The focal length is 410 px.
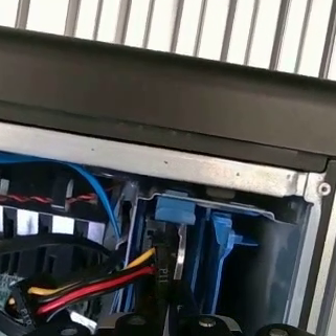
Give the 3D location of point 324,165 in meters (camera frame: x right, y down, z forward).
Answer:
(0.060, -0.001, 0.164)

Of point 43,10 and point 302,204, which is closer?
point 302,204

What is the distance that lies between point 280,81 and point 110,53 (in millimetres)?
67

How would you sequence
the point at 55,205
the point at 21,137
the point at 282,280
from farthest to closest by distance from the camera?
the point at 55,205, the point at 282,280, the point at 21,137

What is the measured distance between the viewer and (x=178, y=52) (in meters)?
0.334

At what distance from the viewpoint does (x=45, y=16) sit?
1.070 ft

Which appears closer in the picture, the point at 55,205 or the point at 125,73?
the point at 125,73

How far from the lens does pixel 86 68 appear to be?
0.156 m

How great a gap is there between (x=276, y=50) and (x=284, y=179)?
205 millimetres

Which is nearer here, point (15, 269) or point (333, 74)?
point (15, 269)

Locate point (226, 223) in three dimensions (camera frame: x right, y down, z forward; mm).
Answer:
(27, 26, 193)

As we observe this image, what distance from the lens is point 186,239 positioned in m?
0.194

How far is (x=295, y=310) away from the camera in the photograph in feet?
0.553

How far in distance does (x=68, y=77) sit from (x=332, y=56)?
0.843 ft

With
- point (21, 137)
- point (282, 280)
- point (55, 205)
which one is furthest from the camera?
point (55, 205)

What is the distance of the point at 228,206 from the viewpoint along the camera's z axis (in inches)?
6.99

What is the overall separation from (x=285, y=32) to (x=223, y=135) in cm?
21.7

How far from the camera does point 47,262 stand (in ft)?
0.773

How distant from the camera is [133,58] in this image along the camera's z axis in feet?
0.524

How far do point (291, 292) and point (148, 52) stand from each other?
0.375ft

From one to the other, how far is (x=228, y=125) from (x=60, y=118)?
0.212 ft

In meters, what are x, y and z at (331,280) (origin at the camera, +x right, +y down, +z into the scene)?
(0.133, 0.093, 0.345)

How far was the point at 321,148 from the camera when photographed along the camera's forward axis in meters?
0.162
